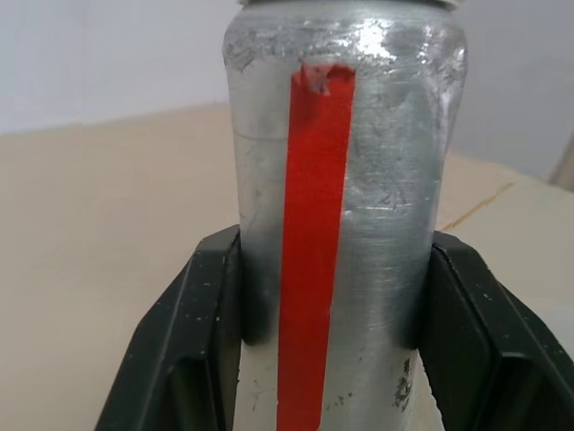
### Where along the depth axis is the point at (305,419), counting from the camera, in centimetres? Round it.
The depth is 8cm.

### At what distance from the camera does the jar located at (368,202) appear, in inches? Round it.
Estimated at 3in.

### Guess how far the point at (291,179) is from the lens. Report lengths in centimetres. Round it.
The depth is 7cm.

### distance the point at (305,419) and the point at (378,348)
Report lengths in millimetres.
Roughly 21mm.

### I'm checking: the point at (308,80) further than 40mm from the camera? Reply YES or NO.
YES

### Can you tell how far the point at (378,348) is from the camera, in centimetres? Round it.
The point at (378,348) sits about 8cm away.

